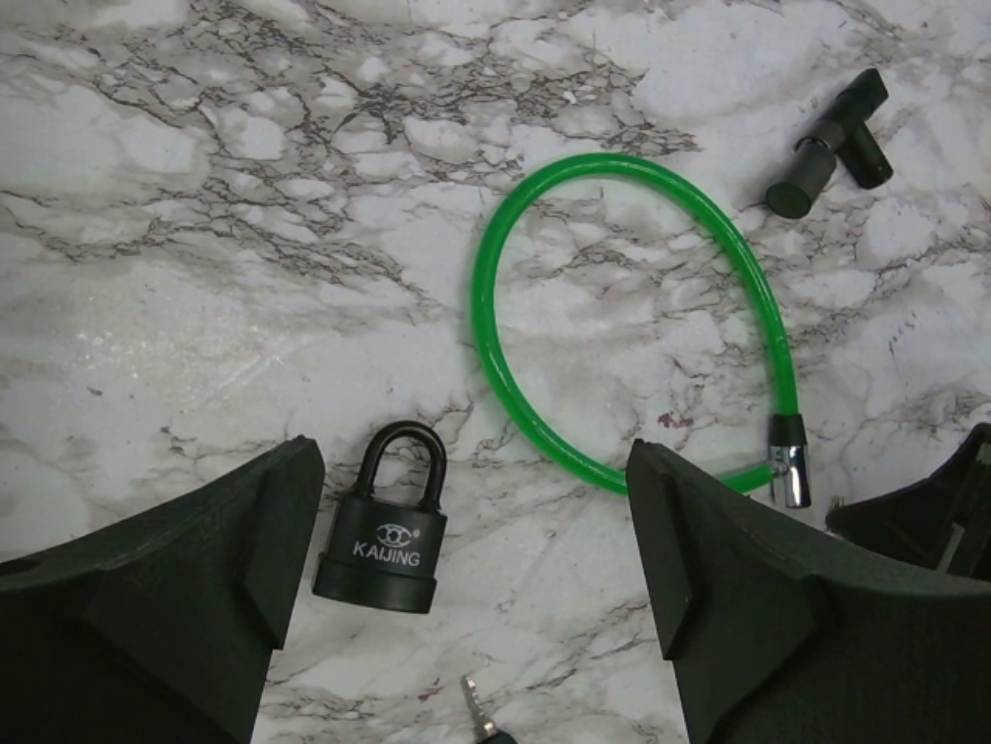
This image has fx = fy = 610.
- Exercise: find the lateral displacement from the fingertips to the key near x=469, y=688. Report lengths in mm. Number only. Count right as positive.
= -10
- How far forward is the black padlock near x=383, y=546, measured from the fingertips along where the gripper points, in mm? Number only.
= 41
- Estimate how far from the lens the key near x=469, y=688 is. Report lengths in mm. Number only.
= 322
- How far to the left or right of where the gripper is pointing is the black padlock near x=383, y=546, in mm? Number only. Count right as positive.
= -48
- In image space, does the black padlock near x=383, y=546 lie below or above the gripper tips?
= below
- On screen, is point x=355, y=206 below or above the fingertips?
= above
